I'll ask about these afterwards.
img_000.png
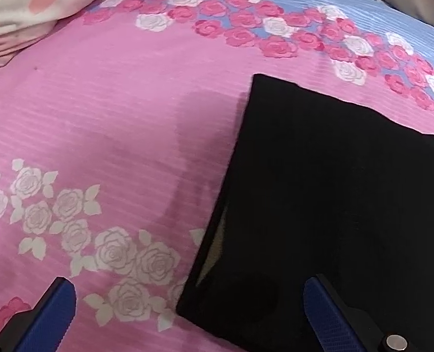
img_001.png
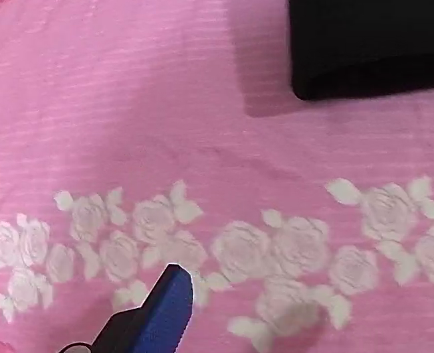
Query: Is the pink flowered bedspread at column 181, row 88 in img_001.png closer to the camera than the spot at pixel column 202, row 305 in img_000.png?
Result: Nope.
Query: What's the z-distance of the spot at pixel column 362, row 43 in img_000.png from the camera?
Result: ~28.6 cm.
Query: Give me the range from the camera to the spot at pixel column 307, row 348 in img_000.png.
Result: ~13.2 cm.
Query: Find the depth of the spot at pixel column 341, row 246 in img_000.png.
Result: ~15.0 cm.
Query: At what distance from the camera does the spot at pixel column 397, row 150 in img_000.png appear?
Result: ~17.3 cm.
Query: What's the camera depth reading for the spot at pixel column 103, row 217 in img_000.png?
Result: ~17.5 cm.
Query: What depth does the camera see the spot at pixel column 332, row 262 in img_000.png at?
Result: ~14.7 cm.
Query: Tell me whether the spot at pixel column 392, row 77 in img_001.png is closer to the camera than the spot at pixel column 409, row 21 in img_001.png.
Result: Nope.
